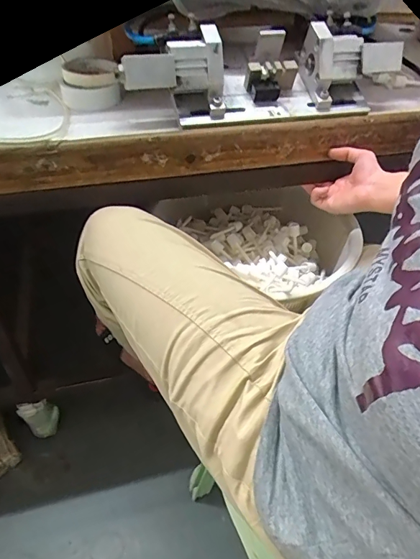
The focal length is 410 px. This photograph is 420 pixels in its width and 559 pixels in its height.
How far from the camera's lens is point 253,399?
13.83 inches

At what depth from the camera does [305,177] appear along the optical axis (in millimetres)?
634

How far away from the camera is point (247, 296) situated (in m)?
0.439

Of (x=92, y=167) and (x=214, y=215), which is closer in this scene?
(x=92, y=167)

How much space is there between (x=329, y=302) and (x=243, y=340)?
0.086 meters

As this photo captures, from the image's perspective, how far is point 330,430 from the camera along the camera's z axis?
0.273 m

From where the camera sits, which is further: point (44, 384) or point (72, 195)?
point (44, 384)

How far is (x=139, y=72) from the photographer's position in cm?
50.6

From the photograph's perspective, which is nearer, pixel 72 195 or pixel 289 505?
pixel 289 505

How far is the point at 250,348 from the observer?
1.237 feet

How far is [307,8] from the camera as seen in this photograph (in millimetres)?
597

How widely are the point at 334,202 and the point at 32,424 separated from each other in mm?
832

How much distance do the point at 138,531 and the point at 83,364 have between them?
0.370 metres

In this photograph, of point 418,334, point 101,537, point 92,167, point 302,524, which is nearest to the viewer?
point 418,334

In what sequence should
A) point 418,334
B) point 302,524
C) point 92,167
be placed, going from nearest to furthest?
point 418,334, point 302,524, point 92,167

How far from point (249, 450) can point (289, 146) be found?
0.423m

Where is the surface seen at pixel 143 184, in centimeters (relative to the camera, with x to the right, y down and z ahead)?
(-9.7, -13.9, 59.8)

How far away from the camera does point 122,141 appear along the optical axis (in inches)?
21.31

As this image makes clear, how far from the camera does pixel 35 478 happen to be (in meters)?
0.938

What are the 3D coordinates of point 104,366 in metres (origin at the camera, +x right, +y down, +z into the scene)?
(-0.240, 0.199, 0.934)

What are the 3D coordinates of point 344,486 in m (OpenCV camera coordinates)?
(0.089, 0.137, 0.271)

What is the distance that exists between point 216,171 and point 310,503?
1.433ft

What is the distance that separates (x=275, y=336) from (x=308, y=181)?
1.098 ft
